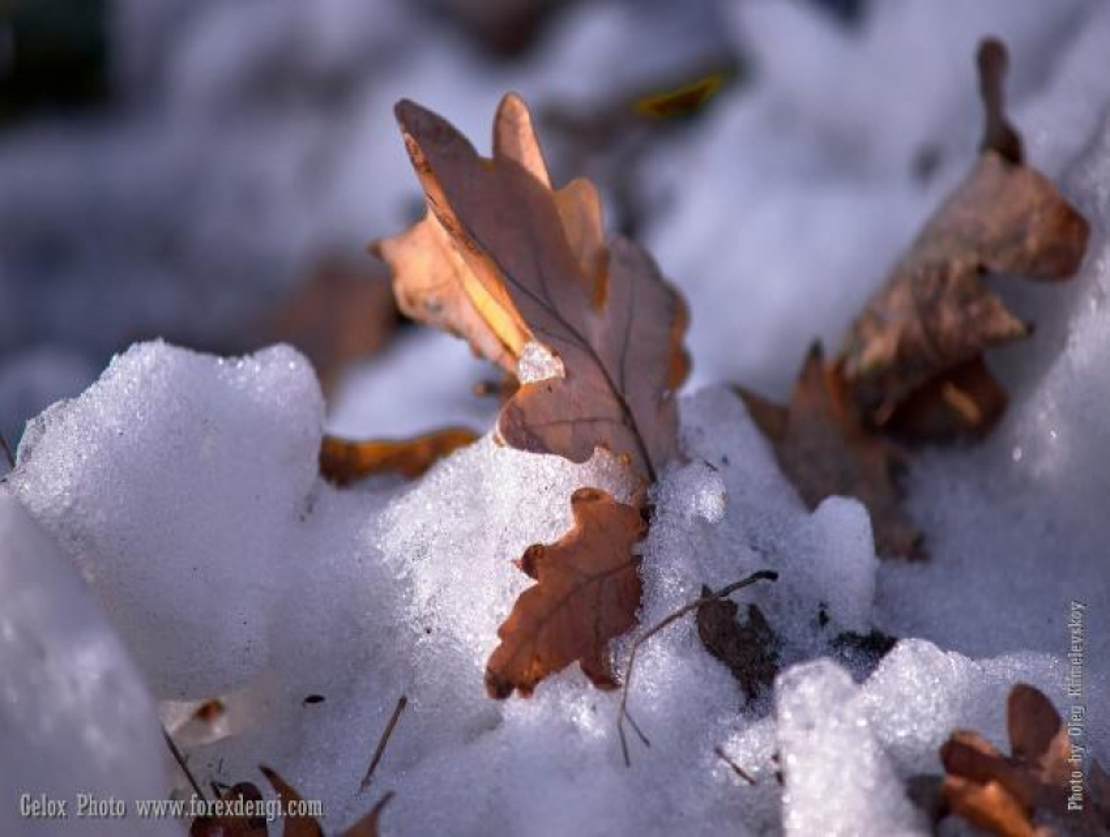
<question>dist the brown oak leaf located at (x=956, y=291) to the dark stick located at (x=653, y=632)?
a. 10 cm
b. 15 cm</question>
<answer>b</answer>
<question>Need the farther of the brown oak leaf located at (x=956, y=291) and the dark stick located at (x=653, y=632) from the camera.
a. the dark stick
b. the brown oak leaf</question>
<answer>b</answer>
